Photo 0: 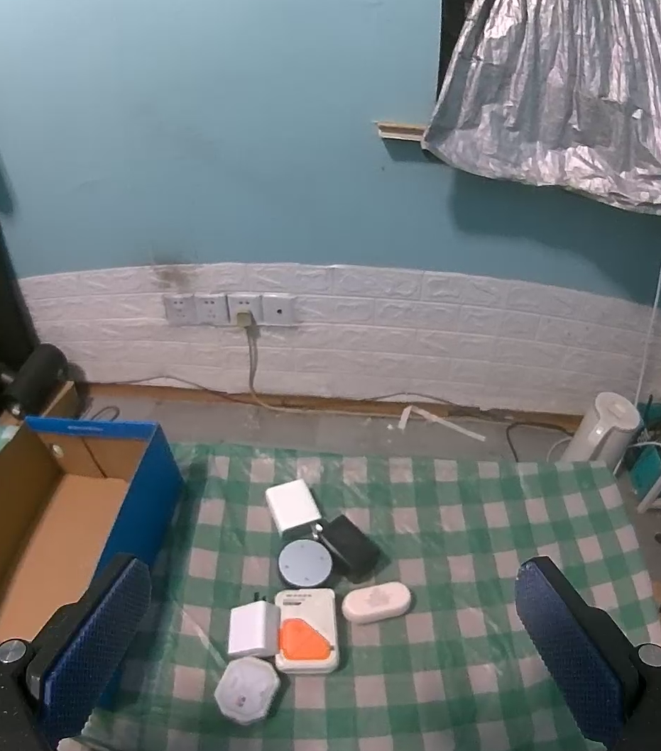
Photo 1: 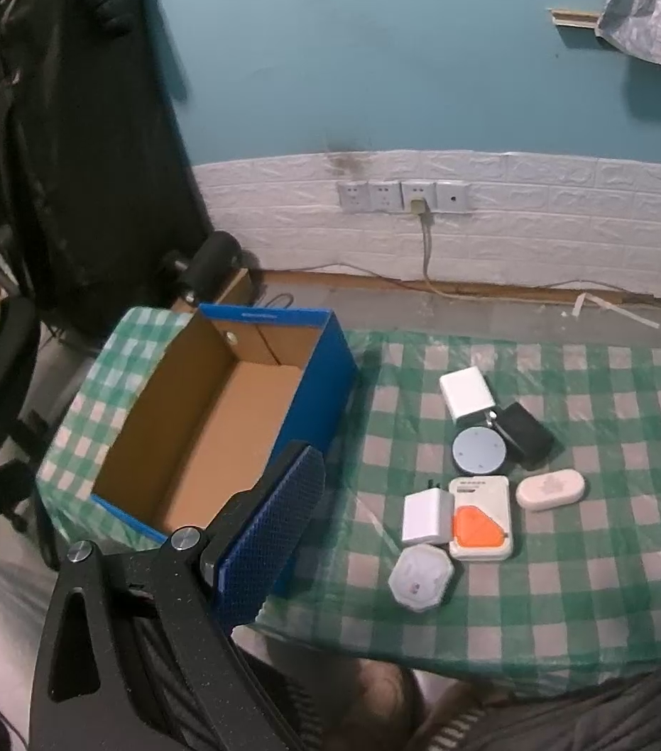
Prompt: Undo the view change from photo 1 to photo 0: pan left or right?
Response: left

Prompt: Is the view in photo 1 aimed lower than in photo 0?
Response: yes

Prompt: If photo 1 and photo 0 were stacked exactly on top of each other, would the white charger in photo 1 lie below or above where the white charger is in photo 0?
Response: above

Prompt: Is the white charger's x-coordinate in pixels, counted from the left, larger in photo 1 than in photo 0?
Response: yes

